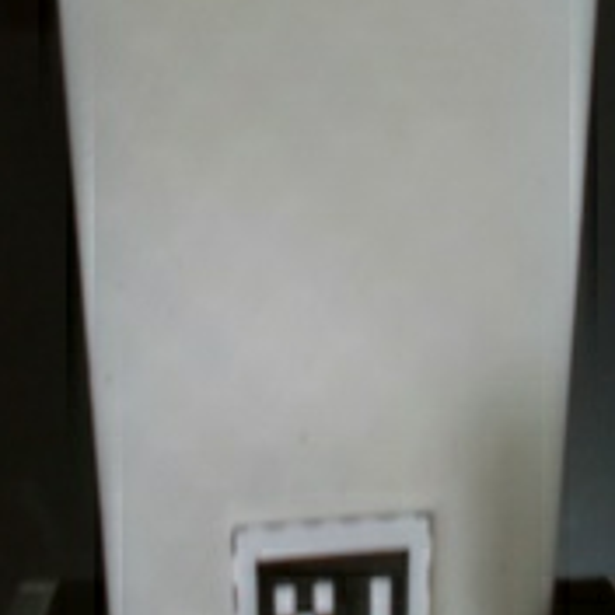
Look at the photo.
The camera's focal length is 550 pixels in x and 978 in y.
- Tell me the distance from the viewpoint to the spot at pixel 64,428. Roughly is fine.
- 0.25 m
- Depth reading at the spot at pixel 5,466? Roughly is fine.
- 0.25 m
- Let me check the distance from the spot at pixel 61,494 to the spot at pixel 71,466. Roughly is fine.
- 0.01 m
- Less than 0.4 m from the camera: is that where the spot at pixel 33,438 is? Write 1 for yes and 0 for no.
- 1
